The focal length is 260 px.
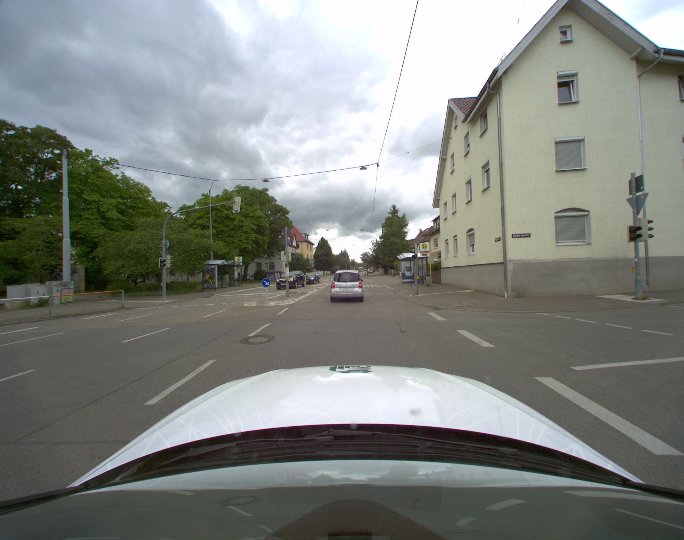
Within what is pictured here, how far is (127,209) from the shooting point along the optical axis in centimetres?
2908

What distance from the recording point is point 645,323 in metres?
6.34

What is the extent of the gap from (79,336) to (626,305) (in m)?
16.8

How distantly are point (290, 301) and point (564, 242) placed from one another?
41.2 feet

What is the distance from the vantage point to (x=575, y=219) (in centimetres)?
1114

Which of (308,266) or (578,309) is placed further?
(308,266)

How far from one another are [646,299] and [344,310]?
35.9ft

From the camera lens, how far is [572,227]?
439 inches

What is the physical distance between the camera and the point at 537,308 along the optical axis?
8.94 m

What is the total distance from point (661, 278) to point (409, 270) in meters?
16.2

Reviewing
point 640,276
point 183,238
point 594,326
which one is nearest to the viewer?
point 594,326

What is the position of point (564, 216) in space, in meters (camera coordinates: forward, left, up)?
(11.15, -9.47, 2.25)

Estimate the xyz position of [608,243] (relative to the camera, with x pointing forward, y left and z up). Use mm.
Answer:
(10823, -11085, 1050)

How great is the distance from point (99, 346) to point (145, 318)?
452cm

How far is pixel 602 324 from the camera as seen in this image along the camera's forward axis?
6490 millimetres

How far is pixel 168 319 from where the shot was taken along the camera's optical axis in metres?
9.18

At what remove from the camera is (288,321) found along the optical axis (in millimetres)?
7825

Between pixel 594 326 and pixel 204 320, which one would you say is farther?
pixel 204 320

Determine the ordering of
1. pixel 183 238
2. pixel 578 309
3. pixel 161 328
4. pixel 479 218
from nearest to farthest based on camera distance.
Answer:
pixel 161 328 < pixel 578 309 < pixel 479 218 < pixel 183 238

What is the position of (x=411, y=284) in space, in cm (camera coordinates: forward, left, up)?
(2301, -580, -141)

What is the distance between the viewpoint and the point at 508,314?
860 centimetres

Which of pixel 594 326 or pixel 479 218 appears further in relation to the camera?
pixel 479 218

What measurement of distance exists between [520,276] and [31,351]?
1565 cm
